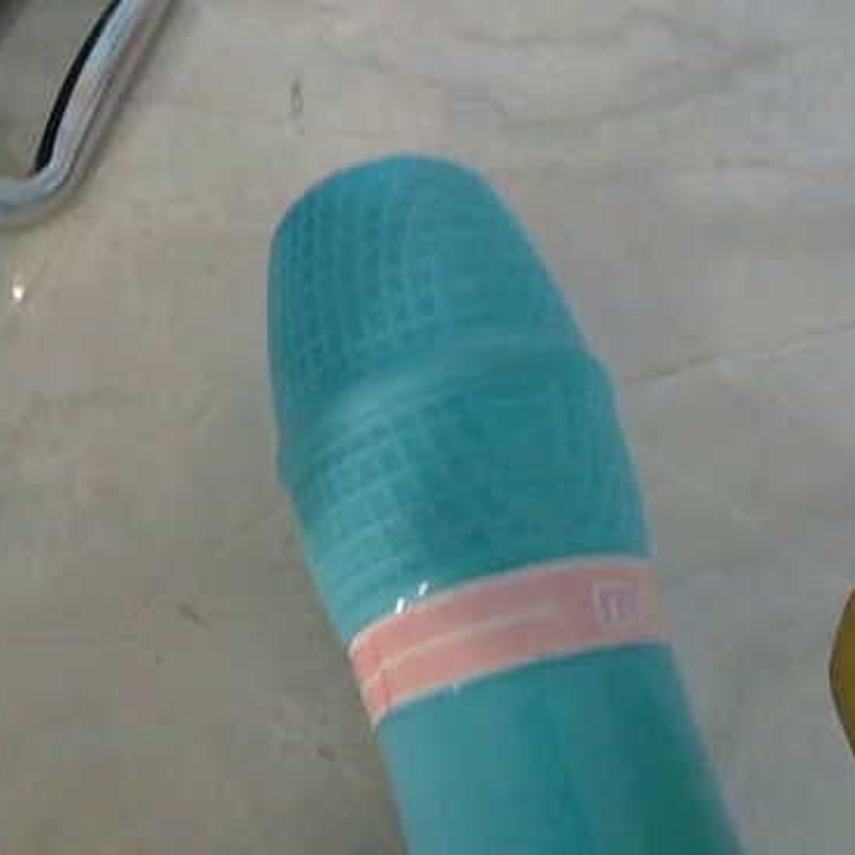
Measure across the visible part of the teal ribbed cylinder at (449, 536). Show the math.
Physical size ≈ 3.9 cm
Opposite edges: (314, 575), (636, 484)
Size in the image = √((636 − 314)² + (575 − 484)²) = 335 px
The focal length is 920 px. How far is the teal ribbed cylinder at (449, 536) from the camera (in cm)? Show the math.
Depth = focal length × physical size ÷ size in the image = 920 × 3.9 ÷ 335 = 10.7 cm
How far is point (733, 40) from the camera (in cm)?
20.0
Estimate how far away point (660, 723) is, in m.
0.091
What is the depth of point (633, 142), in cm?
18.4
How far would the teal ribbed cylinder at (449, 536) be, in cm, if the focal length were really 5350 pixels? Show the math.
Depth = focal length × physical size ÷ size in the image = 5350 × 3.9 ÷ 335 = 62.3 cm
